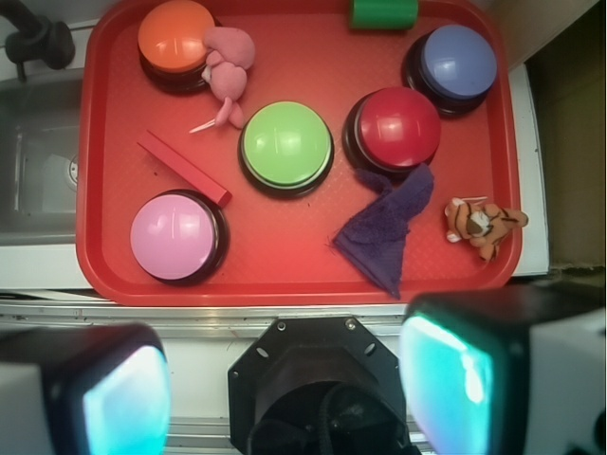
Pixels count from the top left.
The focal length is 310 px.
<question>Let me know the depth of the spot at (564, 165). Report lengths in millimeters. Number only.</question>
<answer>290</answer>
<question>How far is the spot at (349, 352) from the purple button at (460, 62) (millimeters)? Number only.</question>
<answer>273</answer>
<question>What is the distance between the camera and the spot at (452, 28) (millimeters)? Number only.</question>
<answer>269</answer>
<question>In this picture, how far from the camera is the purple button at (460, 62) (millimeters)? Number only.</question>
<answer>265</answer>
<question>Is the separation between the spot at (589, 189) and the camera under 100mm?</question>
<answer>no</answer>
